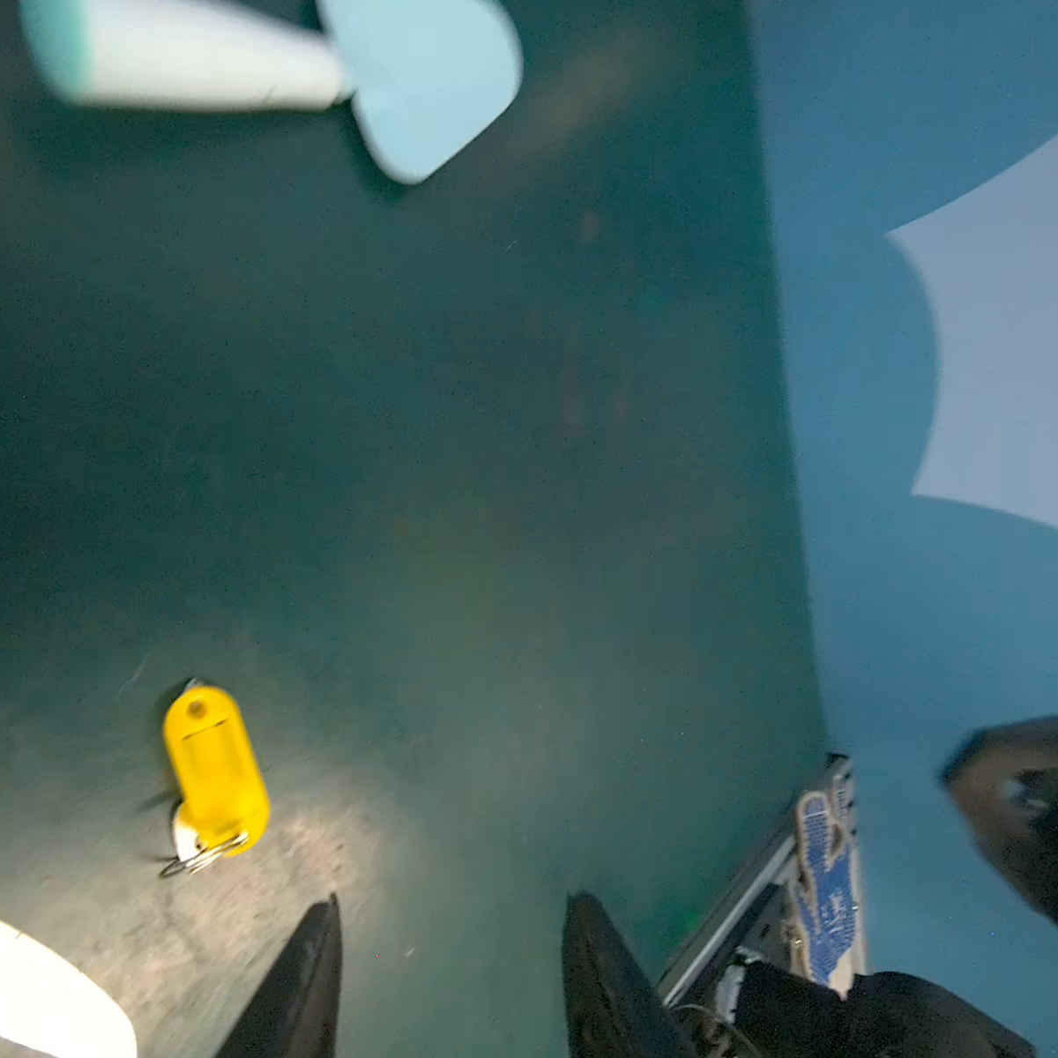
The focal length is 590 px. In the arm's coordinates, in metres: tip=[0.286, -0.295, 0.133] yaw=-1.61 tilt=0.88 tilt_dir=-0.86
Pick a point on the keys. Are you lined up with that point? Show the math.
Keys: pixel (216, 774)
Where the gripper would land, going straight down: (185, 800)
Offset right in the image ≈ 0.008 m
Offset up in the image ≈ 0.006 m
Image right, in the arm's axes = (cos(yaw), sin(yaw)) = (cos(-1.61), sin(-1.61)) = (-0.039, -0.999)
Image up, in the arm's axes = (-sin(yaw), cos(yaw)) = (0.999, -0.039)
Move = offset right × image right + offset up × image up = 0.008 × (-0.039, -0.999) + 0.006 × (0.999, -0.039) = (0.006, -0.008) m
Target = tip + move = (0.286, -0.295) + (0.006, -0.008) = (0.292, -0.303) m
Length of the move = √(0.006² + (-0.008)²) = 0.010 m
Lined up (within 0.02 m)? 0.010 < 0.02, so yes
